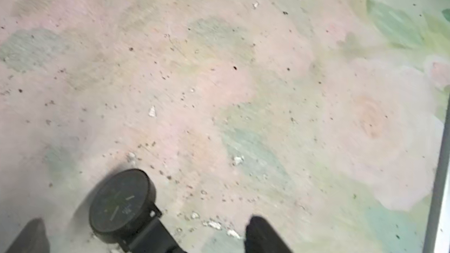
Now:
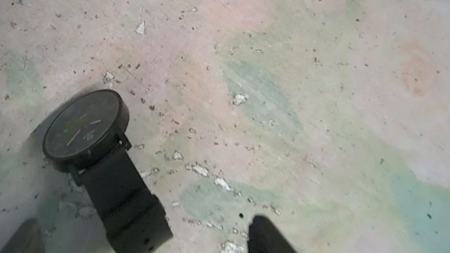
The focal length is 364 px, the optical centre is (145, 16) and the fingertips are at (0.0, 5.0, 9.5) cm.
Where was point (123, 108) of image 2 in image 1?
[151, 183]
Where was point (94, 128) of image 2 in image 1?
[130, 203]
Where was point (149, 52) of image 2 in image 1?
[161, 130]
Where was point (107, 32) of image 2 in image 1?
[125, 118]
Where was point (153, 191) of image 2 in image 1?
[184, 249]
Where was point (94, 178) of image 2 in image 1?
[137, 246]
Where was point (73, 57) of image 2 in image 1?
[101, 143]
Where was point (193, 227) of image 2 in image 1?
out of view
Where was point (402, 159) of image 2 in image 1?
[370, 192]
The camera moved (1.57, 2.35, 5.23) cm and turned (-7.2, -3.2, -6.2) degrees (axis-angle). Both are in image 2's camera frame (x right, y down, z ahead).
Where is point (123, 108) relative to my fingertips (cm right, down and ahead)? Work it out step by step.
Match in image 1: (151, 183)
Lens distortion: small
Corrected for the turn = (151, 183) rotated by (7.2, 3.2, 6.2) degrees = (156, 131)
Shift in x = 156 - 123 = 33 px
Pixels from centre = 156 - 145 = 11 px
Depth = (focal length · move right - pixels from centre · move ahead) / shift = (364 · 1.57 - 11 · 5.23) / 33 = (571.48 - 57.53) / 33 = 513.95 / 33 = 15.6 cm
Right of the camera ≈ -0.9 cm
Down from the camera ≈ 3.7 cm
Offset = (right, down, depth) - fingertips = (-0.9, 3.7, 15.6) - (0.0, 5.0, 9.5) = (-0.9, -1.3, 6.1) cm
Would closing now pinch that exact spot? no
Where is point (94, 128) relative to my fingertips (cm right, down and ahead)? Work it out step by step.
Match in image 1: (130, 203)
Lens distortion: small
Corrected for the turn = (130, 203) rotated by (7.2, 3.2, 6.2) degrees = (134, 147)
Shift in x = 134 - 94 = 40 px
Pixels from centre = 134 - 145 = -11 px
Depth = (focal length · move right - pixels from centre · move ahead) / shift = (364 · 1.57 - (-11) · 5.23) / 40 = (571.48 - (-57.53)) / 40 = 629.01 / 40 = 15.7 cm
Right of the camera ≈ -2.2 cm
Down from the camera ≈ 4.5 cm
Offset = (right, down, depth) - fingertips = (-2.2, 4.5, 15.7) - (0.0, 5.0, 9.5) = (-2.2, -0.5, 6.2) cm
Would closing now pinch that exact spot? no
